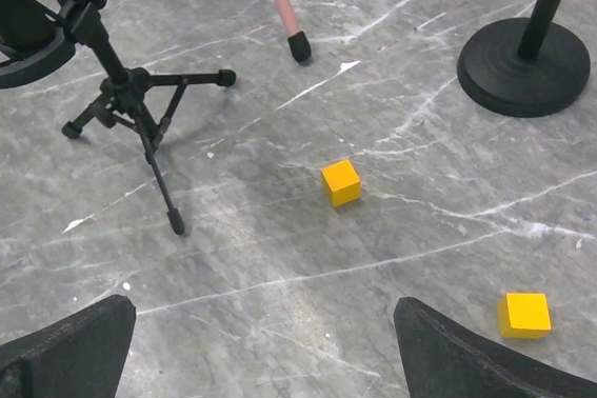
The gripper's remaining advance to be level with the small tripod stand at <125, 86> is 24.9 cm.
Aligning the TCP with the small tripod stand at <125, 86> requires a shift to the left.
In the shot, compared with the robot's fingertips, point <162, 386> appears lower.
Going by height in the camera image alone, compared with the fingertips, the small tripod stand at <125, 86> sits higher.
